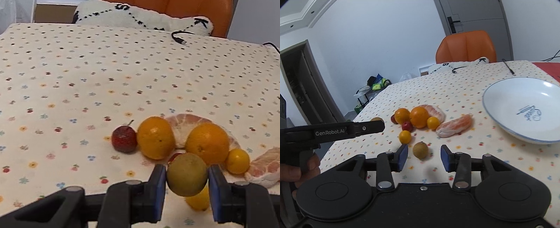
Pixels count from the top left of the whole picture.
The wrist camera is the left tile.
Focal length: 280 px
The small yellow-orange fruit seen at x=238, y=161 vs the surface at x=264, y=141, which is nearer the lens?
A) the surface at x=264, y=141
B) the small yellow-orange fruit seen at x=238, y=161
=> B
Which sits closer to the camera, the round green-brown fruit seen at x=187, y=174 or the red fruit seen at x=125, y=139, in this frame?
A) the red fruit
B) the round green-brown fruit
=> B
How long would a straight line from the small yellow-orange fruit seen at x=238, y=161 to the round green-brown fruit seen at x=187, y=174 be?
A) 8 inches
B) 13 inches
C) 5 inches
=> C
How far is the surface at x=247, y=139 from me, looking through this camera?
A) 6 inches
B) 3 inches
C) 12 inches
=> C
